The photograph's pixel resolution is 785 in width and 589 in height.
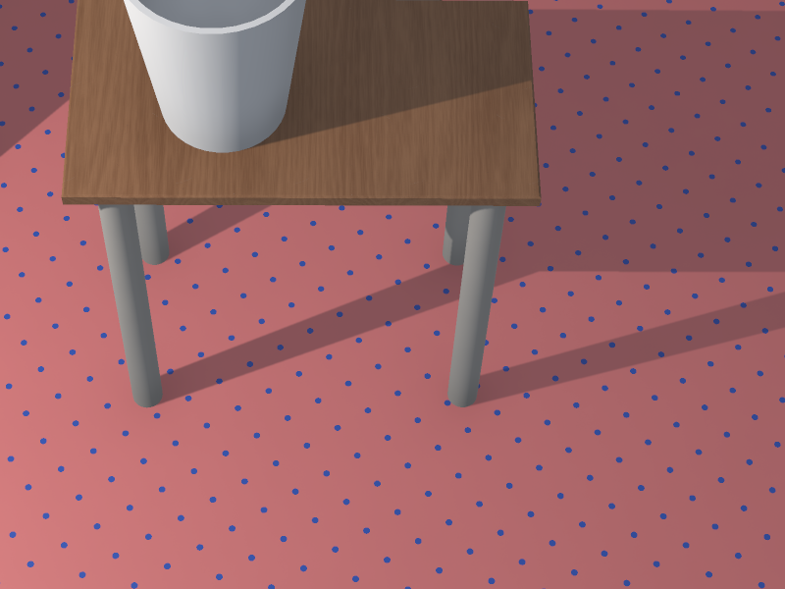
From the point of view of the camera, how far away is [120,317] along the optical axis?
97.2 cm

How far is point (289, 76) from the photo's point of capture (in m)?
0.857

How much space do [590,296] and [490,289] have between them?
0.519 ft

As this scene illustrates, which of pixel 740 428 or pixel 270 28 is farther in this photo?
pixel 740 428

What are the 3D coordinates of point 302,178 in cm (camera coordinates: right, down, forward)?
(-4.1, -5.3, 87.2)

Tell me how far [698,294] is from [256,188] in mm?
333

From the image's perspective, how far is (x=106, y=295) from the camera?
1.086 meters

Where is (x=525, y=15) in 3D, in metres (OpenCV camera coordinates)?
(0.064, -0.134, 0.923)

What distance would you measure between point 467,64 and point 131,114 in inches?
6.24

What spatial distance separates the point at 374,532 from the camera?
101.9 cm

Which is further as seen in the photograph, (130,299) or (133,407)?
(133,407)

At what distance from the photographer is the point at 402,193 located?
86.9cm

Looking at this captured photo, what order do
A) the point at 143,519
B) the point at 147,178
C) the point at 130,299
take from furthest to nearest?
1. the point at 143,519
2. the point at 130,299
3. the point at 147,178

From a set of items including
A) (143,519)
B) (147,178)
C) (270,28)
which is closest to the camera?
(270,28)

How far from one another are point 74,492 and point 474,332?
23.1 centimetres

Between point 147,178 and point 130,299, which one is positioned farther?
point 130,299

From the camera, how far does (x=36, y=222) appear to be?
43.67 inches

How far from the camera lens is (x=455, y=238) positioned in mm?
1079

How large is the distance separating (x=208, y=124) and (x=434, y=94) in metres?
0.112

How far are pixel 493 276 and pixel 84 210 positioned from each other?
0.287m

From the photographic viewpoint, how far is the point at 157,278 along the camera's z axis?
1093 millimetres

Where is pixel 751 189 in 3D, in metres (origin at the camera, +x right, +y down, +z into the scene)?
(0.211, -0.062, 1.137)

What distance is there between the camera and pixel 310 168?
87.5cm
